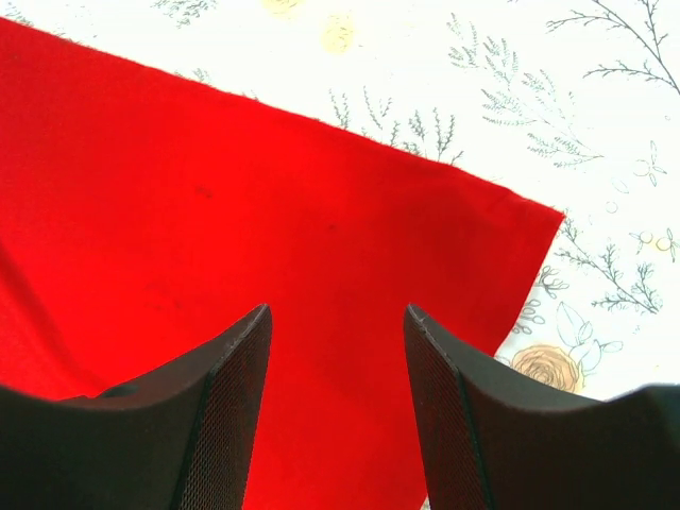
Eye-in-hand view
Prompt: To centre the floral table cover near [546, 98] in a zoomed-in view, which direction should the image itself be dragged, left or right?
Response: left

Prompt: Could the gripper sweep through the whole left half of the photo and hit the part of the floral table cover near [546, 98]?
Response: no

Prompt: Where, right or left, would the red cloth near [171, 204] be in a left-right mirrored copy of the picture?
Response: right

